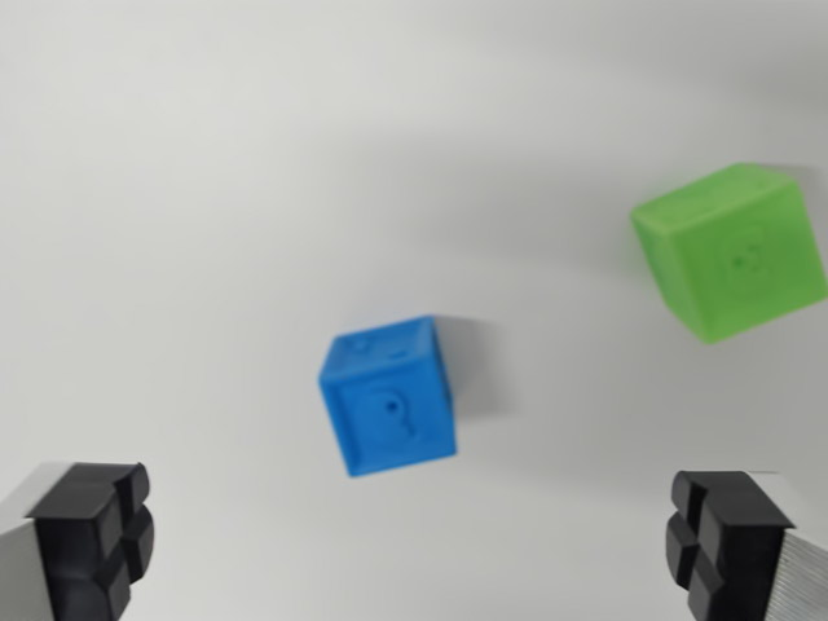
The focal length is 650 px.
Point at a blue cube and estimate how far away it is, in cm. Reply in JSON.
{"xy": [383, 382], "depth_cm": 29.7}
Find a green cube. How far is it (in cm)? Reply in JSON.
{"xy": [729, 245], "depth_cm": 27.2}
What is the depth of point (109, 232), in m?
0.328
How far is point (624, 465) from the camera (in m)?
0.361
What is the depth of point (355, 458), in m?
0.304
